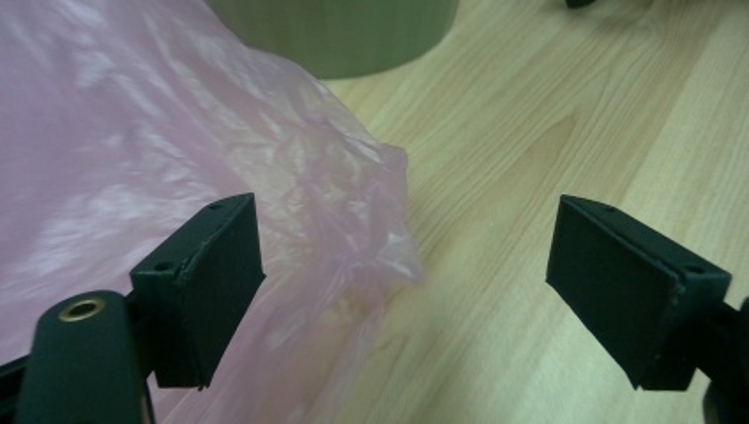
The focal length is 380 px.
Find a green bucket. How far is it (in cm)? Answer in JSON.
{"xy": [347, 37], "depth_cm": 20.0}
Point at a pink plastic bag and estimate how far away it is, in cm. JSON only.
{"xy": [163, 119], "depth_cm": 20.0}
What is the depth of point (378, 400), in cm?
12.9
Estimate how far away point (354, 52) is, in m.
0.208
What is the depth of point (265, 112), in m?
0.197
